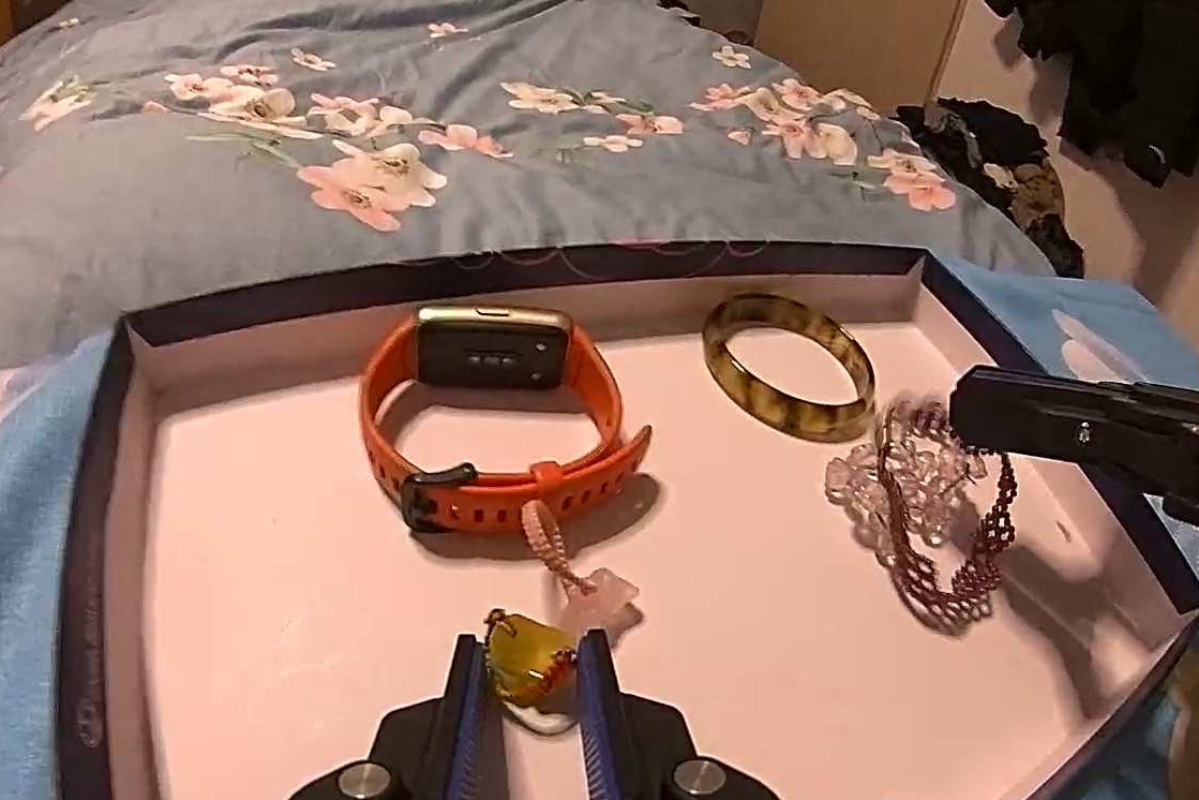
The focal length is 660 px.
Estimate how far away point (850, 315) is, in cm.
23.4
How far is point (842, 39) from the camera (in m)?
1.654
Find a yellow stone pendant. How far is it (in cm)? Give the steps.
Pixel: (530, 657)
Opposite edges: (529, 619), (529, 706)
Size in pixels = 706 - 619 = 87 px
True size ≈ 1.7 cm
Distance = focal length * true size / size in pixels = 660 * 1.7 / 87 = 12.9 cm
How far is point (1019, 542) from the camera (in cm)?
17.3
